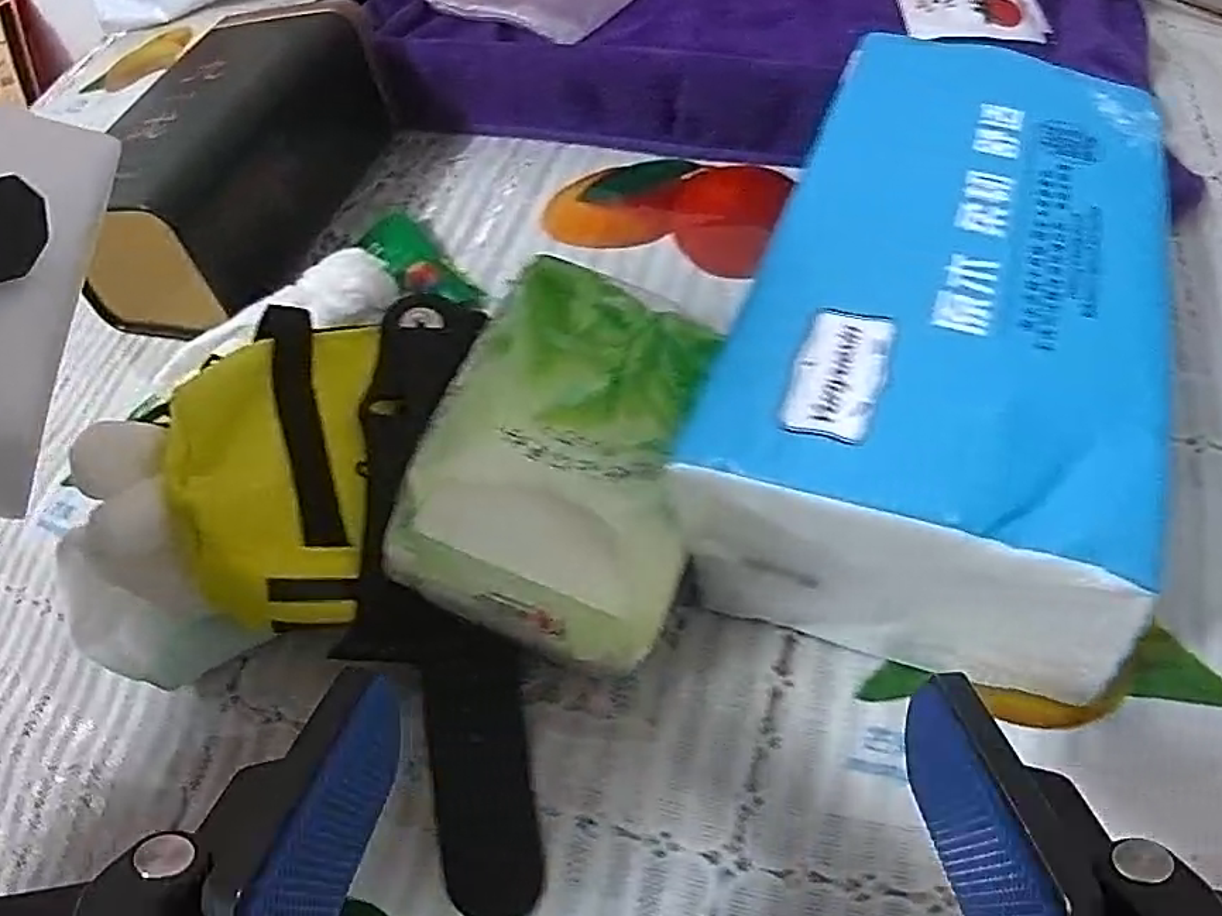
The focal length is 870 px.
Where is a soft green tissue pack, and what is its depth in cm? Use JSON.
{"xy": [529, 520], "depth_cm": 16.1}
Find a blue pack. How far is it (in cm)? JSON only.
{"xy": [920, 456], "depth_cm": 13.8}
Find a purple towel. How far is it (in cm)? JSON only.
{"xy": [724, 61], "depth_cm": 25.3}
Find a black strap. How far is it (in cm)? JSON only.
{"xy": [285, 329], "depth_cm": 20.1}
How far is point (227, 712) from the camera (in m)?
0.187
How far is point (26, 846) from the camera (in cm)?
16.9
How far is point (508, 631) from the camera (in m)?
0.162
